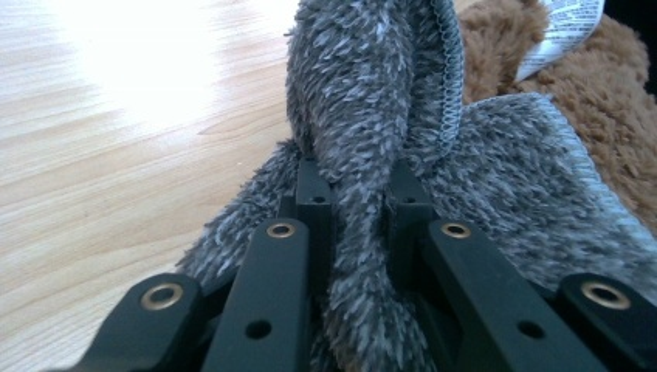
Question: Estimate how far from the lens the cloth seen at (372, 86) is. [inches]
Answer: Depth: 4 in.

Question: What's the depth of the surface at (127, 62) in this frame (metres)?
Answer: Depth: 0.27 m.

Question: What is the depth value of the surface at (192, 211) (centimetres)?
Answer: The surface at (192, 211) sits about 20 cm away.

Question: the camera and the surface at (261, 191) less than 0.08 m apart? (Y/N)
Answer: N

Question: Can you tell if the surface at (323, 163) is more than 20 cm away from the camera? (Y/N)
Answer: N

